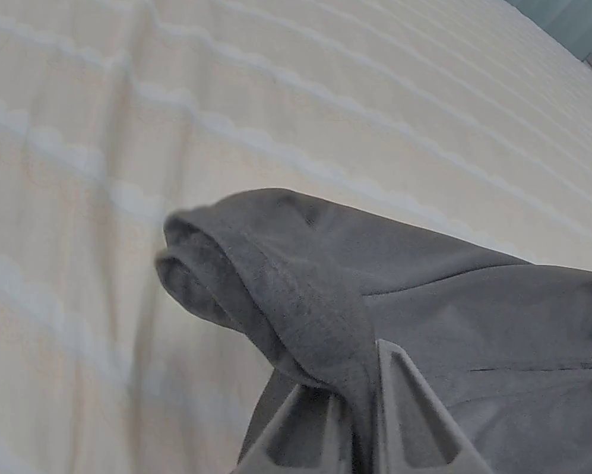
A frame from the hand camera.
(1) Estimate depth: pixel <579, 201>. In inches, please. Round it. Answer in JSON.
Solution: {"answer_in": 12}
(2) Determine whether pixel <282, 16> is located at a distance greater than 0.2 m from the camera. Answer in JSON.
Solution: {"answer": true}
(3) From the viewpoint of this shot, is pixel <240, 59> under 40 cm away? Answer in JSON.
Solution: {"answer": true}
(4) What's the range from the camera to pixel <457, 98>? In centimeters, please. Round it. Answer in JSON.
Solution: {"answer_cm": 30}
